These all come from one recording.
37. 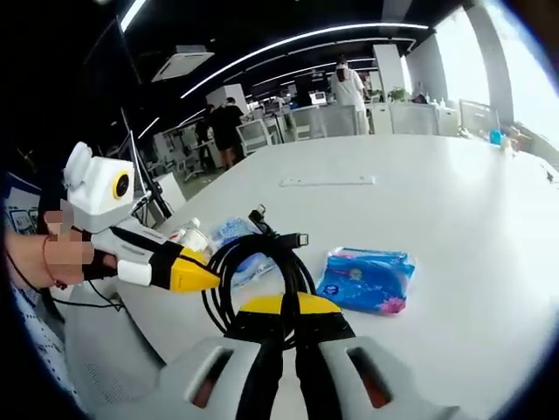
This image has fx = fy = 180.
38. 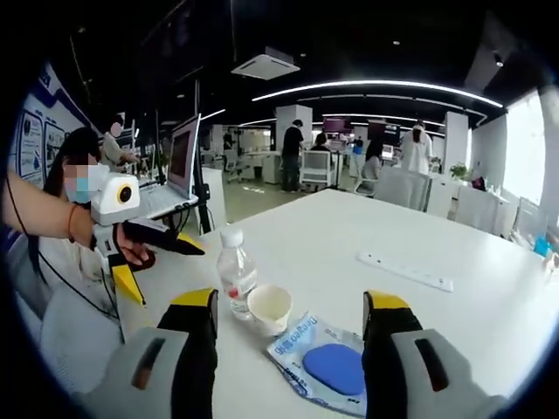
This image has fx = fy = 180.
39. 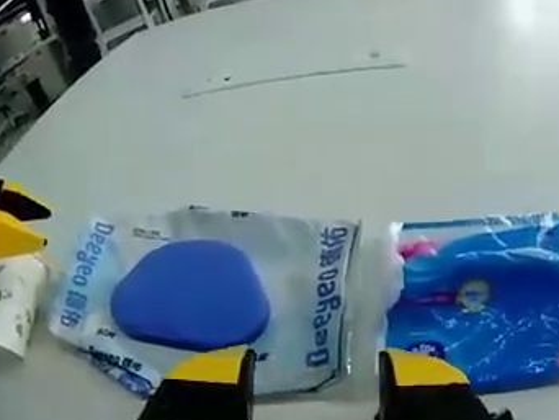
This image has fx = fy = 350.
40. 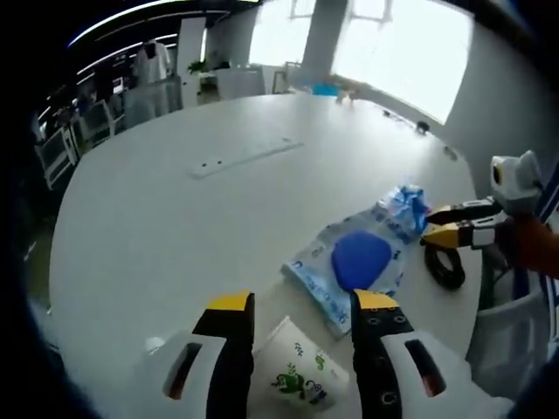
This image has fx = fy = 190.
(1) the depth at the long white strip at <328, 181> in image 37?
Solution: Approx. 54.0 cm.
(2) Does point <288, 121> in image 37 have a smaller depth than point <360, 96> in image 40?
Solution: No.
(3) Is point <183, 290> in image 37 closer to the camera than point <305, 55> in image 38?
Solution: Yes.
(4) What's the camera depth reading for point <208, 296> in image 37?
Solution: Approx. 29.3 cm.
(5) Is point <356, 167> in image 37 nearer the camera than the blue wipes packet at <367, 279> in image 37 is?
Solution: No.
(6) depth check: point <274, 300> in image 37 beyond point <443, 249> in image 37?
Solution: No.
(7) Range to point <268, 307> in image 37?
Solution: Approx. 8.6 cm.
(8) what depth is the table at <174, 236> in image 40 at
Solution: Approx. 22.4 cm.
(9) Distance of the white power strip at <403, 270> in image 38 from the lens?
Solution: Approx. 40.4 cm.
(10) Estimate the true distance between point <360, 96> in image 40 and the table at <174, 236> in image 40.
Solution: Approx. 262.5 cm.
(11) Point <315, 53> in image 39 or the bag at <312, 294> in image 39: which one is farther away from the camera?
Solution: Point <315, 53> in image 39.
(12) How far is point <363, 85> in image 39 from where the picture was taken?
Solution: Approx. 35.2 cm.
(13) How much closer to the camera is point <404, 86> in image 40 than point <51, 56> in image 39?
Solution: 148.6 cm.
